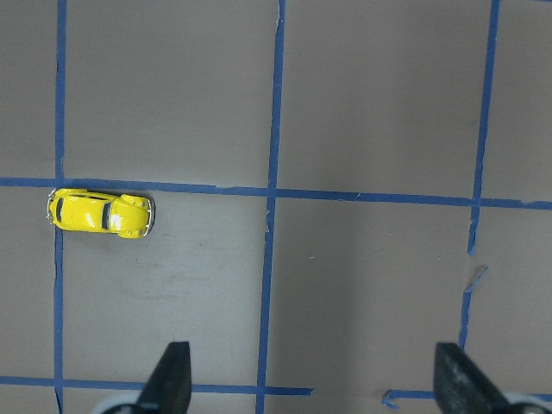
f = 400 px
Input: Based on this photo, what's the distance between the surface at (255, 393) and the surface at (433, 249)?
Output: About 27.6 cm.
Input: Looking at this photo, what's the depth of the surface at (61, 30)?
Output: About 43.8 cm.
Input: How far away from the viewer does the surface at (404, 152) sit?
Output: About 46.3 cm.
